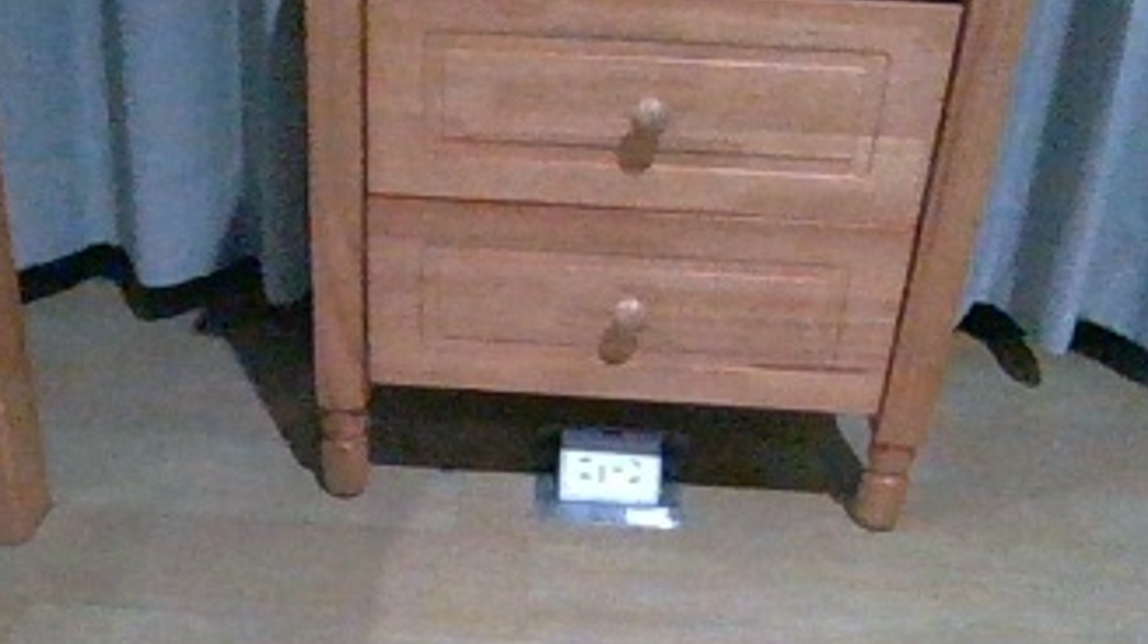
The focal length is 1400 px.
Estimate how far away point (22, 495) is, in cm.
100.9
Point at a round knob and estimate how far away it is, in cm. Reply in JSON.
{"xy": [624, 327], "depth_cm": 97.2}
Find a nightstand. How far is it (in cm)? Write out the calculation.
Pixel: (663, 64)
Edges: (313, 119), (990, 160)
Size in the image = √((990 − 313)² + (160 − 119)²) = 678 px
Real size ≈ 43.8 cm
Depth = focal length × real size ÷ size in the image = 1400 × 43.8 ÷ 678 = 90.4 cm
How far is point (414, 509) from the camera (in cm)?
110.7
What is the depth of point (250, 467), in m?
1.159
